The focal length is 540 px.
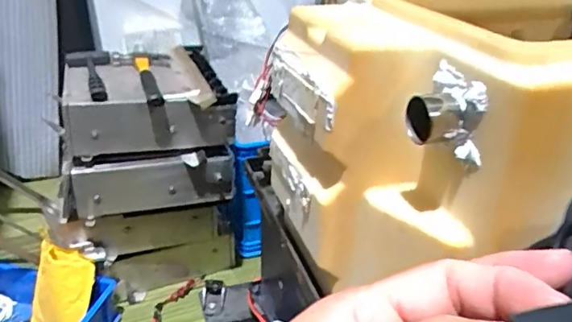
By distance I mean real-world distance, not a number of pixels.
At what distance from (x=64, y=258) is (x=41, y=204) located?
1.530ft

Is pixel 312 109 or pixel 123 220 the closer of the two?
pixel 312 109

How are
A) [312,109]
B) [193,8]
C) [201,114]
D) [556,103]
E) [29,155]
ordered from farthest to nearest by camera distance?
[193,8] > [29,155] > [201,114] > [312,109] > [556,103]

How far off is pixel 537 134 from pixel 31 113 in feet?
4.489

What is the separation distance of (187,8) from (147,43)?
6.63 inches

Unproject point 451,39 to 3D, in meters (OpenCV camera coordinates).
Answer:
(0.111, -0.082, 0.359)

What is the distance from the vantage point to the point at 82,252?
0.927 m

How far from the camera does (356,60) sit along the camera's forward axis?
0.340 meters

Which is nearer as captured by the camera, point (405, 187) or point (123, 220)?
point (405, 187)

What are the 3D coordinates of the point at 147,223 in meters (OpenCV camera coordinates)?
(-0.246, 0.111, 0.957)

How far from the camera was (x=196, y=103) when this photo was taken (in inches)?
33.35

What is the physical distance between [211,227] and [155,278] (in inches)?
6.06

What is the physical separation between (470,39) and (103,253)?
2.554 feet

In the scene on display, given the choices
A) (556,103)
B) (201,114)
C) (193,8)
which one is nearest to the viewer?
(556,103)

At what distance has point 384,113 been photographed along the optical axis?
338 mm

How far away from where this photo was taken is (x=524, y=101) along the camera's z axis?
10.92 inches

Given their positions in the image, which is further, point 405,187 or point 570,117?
point 405,187

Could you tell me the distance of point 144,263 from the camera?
1.044 metres

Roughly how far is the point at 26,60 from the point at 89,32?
17.8 centimetres

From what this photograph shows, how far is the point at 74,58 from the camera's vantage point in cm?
97.7

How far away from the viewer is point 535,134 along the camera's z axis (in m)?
0.292

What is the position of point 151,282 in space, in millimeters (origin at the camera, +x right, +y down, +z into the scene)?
(-263, 239, 1051)

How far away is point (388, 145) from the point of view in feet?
1.167
